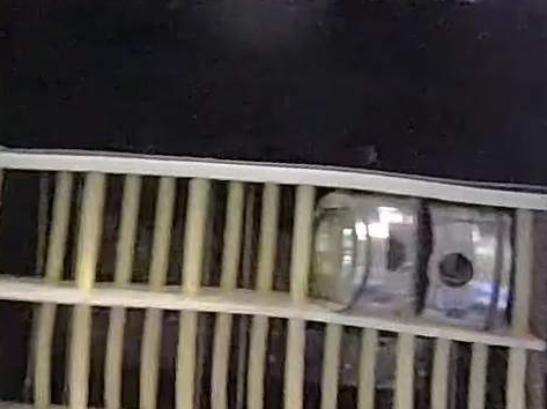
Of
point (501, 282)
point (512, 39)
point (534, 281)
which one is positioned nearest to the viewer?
point (501, 282)

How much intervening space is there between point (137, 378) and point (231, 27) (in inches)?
12.84

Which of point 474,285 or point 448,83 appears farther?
point 448,83

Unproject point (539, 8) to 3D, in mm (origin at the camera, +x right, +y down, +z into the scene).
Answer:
(216, -163, 558)

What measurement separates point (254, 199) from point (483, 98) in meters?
0.23

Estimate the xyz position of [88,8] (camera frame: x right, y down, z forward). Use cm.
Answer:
(-17.6, -18.7, 60.2)

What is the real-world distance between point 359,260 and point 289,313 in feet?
0.26

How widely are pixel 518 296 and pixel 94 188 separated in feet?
1.09

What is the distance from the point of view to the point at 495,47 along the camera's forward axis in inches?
23.01

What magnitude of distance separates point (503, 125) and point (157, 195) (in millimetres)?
305

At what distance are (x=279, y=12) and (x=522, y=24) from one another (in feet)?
0.68

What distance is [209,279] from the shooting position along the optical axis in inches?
21.46

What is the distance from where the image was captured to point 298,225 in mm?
513

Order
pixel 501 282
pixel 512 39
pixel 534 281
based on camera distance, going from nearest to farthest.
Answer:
pixel 501 282
pixel 534 281
pixel 512 39

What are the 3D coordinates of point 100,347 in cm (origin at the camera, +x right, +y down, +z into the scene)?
(-14.0, 11.4, 52.9)

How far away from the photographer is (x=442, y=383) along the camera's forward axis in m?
0.55

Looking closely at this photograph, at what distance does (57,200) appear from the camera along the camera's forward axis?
53.6cm

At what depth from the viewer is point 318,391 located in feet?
1.78

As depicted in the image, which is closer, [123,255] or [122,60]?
[123,255]

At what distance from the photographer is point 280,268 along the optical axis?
536 mm

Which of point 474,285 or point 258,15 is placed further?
point 258,15

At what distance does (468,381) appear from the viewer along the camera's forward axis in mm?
551

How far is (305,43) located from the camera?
611mm
